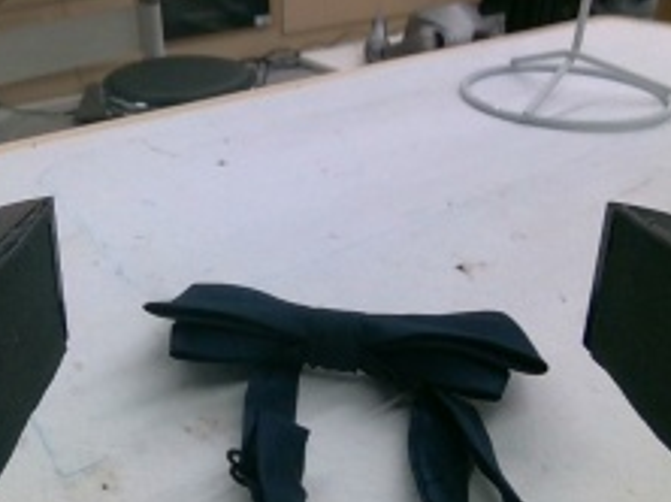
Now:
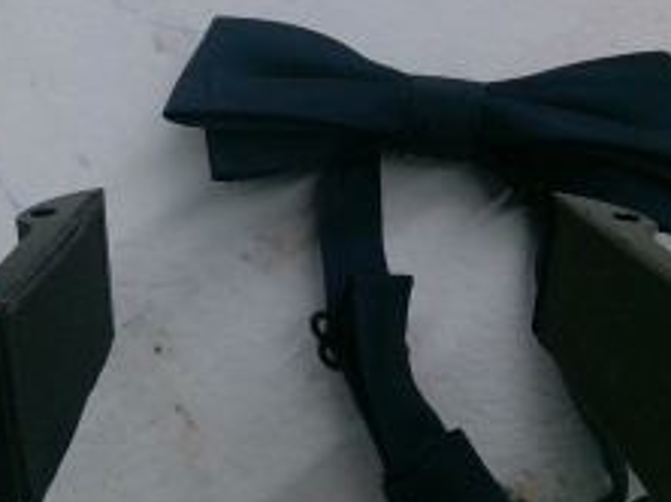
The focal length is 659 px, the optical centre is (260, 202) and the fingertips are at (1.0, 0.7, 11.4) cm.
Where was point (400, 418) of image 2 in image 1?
out of view
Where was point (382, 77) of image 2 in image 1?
[296, 307]
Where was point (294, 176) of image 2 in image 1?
[234, 382]
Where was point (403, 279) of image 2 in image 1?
[303, 430]
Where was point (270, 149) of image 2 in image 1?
[215, 340]
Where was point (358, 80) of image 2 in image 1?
[280, 306]
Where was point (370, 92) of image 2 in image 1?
[287, 311]
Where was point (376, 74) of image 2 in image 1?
[293, 306]
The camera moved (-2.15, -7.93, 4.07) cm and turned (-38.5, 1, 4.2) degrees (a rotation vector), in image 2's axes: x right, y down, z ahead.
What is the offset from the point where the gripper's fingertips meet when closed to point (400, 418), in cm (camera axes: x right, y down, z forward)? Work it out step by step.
Match in image 1: out of view, so can't triangulate
Estimated depth ≈ 12.3 cm
Right of the camera = (x − centre x) × depth / focal length = (400 − 260) × 12.3 / 659 = 2.6 cm
Down from the camera = (y − centre y) × depth / focal length = (418 − 202) × 12.3 / 659 = 4.0 cm
From the fingertips = (right, down, depth) − fingertips = (2.6, 4.0, 12.3) − (1.0, 0.7, 11.4) = (1.6, 3.3, 0.9) cm
Would closing now pinch that exact spot? no
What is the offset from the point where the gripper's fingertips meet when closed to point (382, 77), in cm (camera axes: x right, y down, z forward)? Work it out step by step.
Match in image 1: (296, 307)
Lens distortion: small
Without the rotation = (296, 307) rotated by (38.5, -1, -4.2) degrees = (278, -173)
Parallax in y = -173 − 77 = -250 px
Pixels from centre = -173 − 202 = -375 px
Depth = (focal length × move down − pixels from centre × move ahead) / parallax = (659 × (-7.93) − (-375) × 4.07) / (-250) = (-5225.87 − (-1526.25)) / (-250) = -3699.62 / (-250) = 14.8 cm
Right of the camera = (x − centre x) × depth / focal length = (382 − 260) × 14.8 / 659 = 2.7 cm
Down from the camera = (y − centre y) × depth / focal length = (77 − 202) × 14.8 / 659 = -2.8 cm
From the fingertips = (right, down, depth) − fingertips = (2.7, -2.8, 14.8) − (1.0, 0.7, 11.4) = (1.7, -3.5, 3.4) cm
Would closing now pinch that exact spot? no
